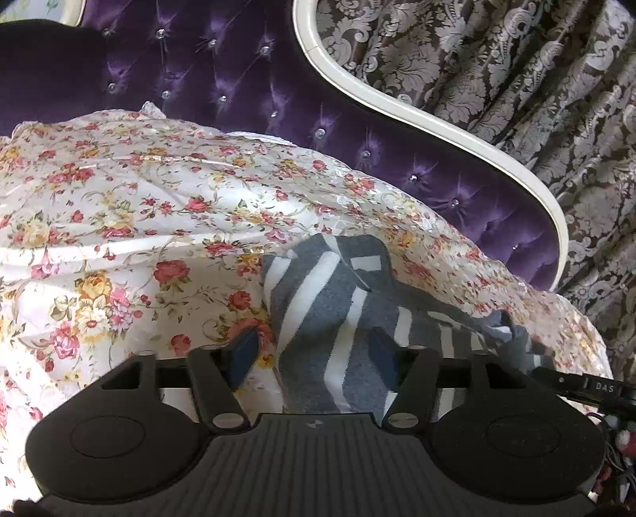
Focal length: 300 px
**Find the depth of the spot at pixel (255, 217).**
It's about 287 millimeters away.

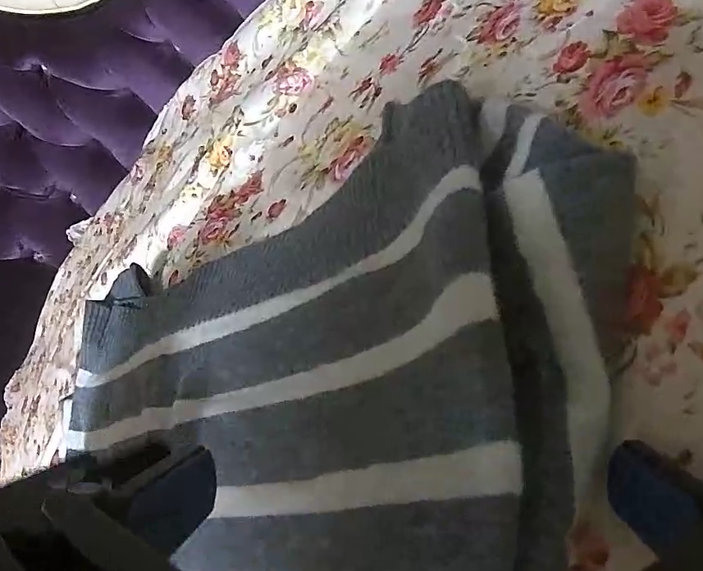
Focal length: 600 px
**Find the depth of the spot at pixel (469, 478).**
It's about 141 millimeters away.

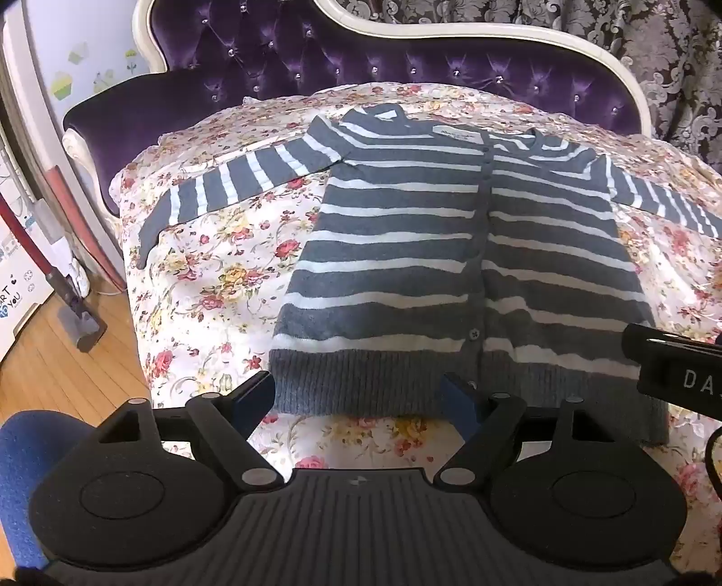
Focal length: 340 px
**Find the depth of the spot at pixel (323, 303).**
It's about 254 millimeters away.

